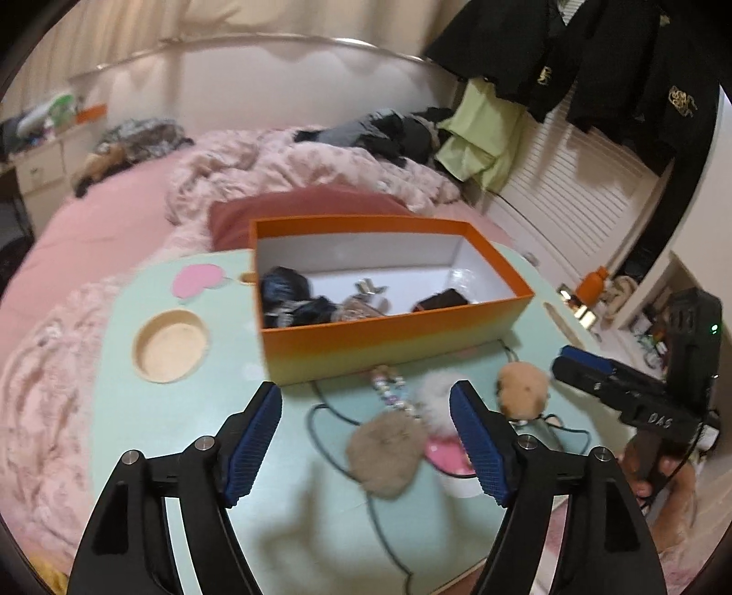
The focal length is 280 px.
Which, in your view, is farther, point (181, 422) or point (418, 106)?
point (418, 106)

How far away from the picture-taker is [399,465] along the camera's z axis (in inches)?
5.87

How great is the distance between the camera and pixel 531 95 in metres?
0.565

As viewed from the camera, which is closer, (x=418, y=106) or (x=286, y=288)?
(x=286, y=288)

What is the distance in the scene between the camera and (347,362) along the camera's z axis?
0.199m

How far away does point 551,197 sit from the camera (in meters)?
0.785

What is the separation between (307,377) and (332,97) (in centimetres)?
136.4

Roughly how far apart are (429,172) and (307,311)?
1001mm

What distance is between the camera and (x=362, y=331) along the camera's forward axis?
175 mm

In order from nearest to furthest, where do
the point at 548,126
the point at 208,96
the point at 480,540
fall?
the point at 480,540 < the point at 548,126 < the point at 208,96

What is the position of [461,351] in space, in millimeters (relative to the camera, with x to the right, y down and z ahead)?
(91, 38, 256)

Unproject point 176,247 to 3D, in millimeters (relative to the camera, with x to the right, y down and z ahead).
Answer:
(-317, -107, 388)

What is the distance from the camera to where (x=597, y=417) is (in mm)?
223

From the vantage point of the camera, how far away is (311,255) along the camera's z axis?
10.57 inches

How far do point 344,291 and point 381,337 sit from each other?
4.06 inches

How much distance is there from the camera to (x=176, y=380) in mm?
187

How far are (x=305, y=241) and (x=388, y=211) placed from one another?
0.194 metres

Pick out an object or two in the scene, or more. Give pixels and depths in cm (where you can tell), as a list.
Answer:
- pink bed [115, 220]
- grey-brown fluffy pom-pom [384, 453]: 15.4 cm
- beaded strand [389, 389]
- orange cardboard box [394, 339]: 19.6 cm
